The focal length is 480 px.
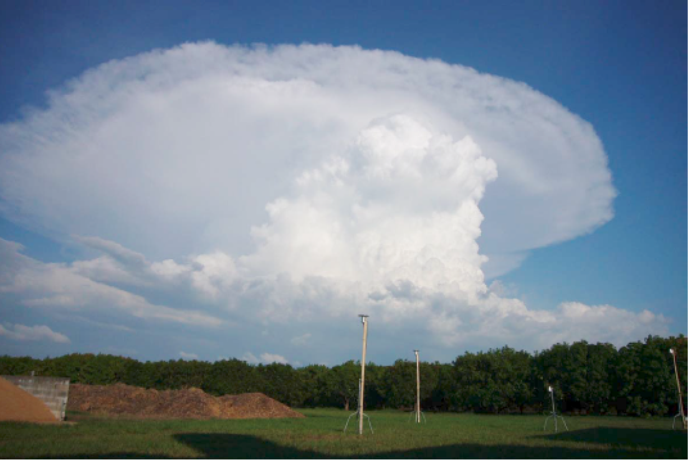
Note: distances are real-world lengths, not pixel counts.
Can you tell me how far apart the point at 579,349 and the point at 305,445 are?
142ft

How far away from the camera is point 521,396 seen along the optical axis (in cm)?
5547

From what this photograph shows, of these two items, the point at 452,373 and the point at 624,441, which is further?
the point at 452,373

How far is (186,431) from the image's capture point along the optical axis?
23672 mm

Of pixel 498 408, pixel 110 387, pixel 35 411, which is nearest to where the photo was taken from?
pixel 35 411

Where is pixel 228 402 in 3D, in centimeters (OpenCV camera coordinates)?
(-996, 1484, 4141)

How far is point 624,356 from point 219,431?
43258 mm

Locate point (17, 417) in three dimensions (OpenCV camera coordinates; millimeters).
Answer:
(-16765, 9637, 24656)

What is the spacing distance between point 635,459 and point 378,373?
178 feet

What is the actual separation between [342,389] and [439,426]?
36.4 metres

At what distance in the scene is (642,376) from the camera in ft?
155

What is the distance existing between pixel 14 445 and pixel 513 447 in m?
17.7

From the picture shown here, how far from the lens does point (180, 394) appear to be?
40438 millimetres

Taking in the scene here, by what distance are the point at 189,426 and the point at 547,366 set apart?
42.1 metres

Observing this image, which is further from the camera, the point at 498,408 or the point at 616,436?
the point at 498,408

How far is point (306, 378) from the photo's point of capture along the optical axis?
225 ft

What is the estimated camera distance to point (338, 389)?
65.9 meters

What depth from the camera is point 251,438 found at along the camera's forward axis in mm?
21438

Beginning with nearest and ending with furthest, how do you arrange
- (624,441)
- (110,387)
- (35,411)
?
1. (624,441)
2. (35,411)
3. (110,387)

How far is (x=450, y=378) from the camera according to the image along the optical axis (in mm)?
62438

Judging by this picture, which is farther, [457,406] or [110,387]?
[457,406]

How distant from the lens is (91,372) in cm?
6606

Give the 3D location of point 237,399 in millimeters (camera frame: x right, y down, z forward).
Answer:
(-9387, 15002, 42469)
